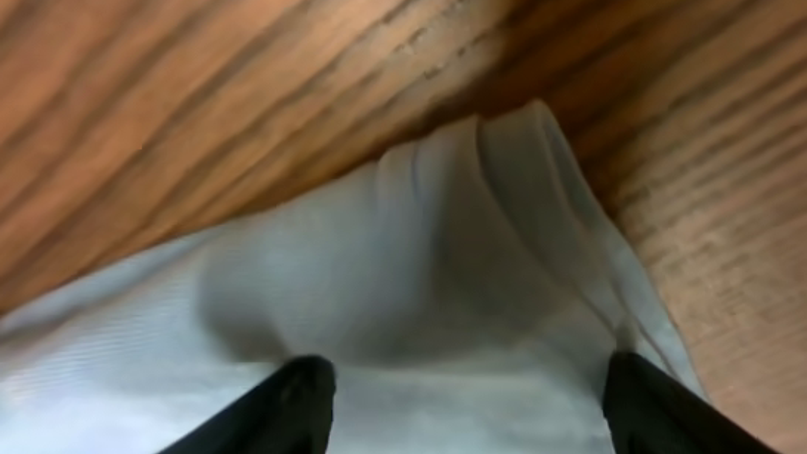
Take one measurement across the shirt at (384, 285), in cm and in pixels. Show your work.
Real size ≈ 12.3 cm
Edges: (65, 285), (652, 285)
Apparent size = 652 - 65 = 587 px
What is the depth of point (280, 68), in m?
0.079
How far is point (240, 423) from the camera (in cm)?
6.3
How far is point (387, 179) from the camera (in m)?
0.083
